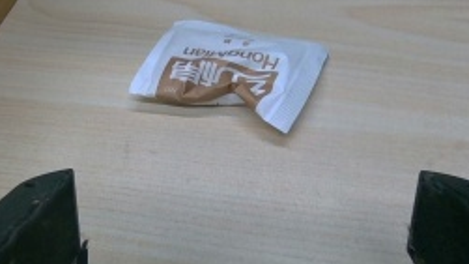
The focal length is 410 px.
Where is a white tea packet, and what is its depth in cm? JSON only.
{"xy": [213, 64], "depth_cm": 15.7}
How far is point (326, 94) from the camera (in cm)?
15.6
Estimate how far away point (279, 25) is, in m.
0.179
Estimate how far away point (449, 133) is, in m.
0.142
